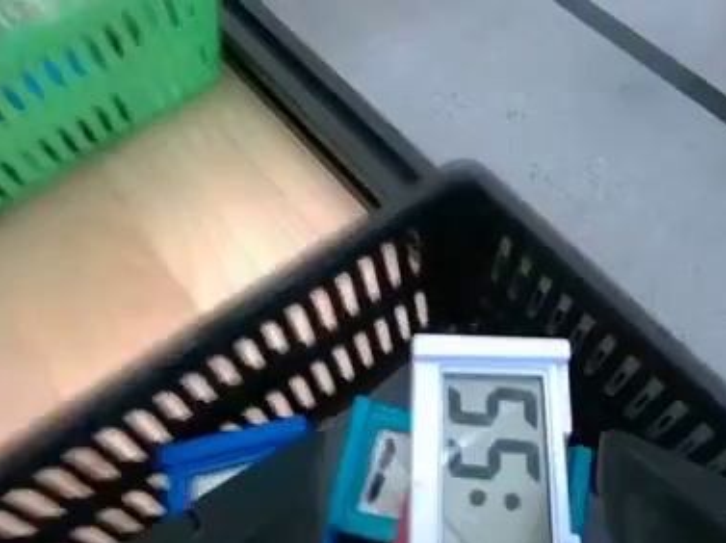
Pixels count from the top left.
How far does the hand need to go straight ahead to be even with the white timer near x=486, y=480 (inches)?
0.6 inches.

If I wanted my jaws lined up with the black basket near x=341, y=307, how far would I slide sideways (inches)?
Left 1.0 inches.

Please state the horizontal and vertical adjustment that aligns the gripper's axis with the white timer near x=486, y=480. Measure in inches.
Right 0.3 inches, then down 0.6 inches.

how far ahead of the gripper tips is the black basket near x=341, y=307 along its axis
Measure in inches.
2.0 inches.

